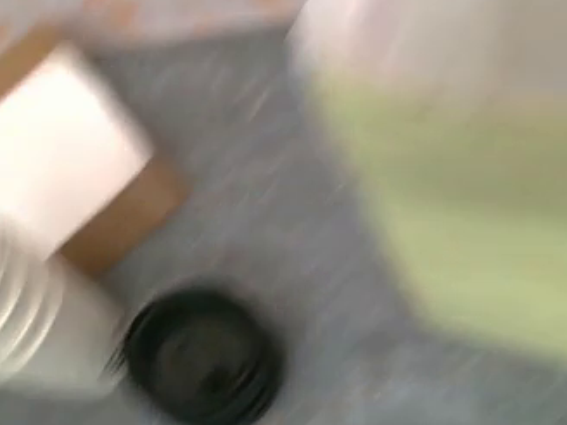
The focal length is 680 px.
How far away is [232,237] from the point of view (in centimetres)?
50.7

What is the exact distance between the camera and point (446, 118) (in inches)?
7.34

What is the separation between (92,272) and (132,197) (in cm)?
7.3

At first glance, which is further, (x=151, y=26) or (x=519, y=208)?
(x=151, y=26)

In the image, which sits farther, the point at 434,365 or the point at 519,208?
the point at 434,365

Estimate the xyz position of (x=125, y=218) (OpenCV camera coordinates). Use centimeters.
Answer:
(-11.6, 0.5, 50.4)

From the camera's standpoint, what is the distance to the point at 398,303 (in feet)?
1.448

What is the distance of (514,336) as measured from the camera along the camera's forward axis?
372 mm

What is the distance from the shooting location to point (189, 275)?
0.505m

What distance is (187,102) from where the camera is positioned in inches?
22.89

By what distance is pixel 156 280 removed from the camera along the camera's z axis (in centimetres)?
51.3

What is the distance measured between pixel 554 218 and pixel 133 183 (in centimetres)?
33.2

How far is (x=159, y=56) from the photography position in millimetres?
617

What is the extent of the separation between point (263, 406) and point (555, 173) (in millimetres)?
277

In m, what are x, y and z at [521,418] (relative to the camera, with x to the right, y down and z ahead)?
(0.140, 0.122, 0.385)

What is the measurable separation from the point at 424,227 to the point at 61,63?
441 millimetres

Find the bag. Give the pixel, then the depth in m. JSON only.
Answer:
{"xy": [529, 158], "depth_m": 0.189}

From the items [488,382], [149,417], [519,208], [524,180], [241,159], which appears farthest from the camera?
[241,159]
